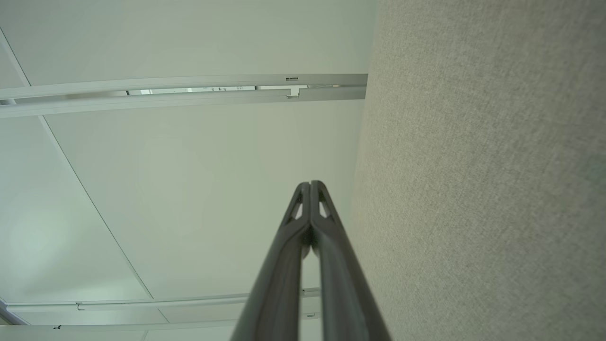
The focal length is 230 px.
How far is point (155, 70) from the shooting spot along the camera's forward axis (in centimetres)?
62.8

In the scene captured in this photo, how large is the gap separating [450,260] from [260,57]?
63.8 centimetres

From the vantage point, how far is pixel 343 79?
68.1 centimetres

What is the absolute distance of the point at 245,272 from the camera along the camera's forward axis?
104.2 centimetres

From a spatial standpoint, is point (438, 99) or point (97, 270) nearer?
point (438, 99)

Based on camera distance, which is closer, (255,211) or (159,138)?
(159,138)

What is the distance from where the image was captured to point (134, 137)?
0.702 m

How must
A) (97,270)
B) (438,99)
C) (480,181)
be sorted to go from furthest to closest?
1. (97,270)
2. (438,99)
3. (480,181)

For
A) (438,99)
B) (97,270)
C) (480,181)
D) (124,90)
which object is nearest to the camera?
(480,181)

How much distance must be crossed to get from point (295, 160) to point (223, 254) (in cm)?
52.3

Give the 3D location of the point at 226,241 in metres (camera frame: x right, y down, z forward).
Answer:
(-0.307, 0.287, 0.936)

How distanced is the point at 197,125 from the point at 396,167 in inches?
24.50

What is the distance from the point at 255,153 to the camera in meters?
0.764

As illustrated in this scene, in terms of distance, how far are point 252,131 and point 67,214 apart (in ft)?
2.523

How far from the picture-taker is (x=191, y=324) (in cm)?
111.0

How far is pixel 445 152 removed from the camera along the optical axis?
0.600 ft

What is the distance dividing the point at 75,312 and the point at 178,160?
110.9 cm

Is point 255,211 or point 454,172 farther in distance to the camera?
point 255,211

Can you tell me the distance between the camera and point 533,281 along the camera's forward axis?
121 millimetres

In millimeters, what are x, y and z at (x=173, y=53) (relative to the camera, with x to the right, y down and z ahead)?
(-343, -313, 612)

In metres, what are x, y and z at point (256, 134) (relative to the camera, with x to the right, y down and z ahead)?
(-0.145, -0.111, 0.735)

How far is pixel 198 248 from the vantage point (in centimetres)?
94.3

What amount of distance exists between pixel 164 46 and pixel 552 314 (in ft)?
2.629
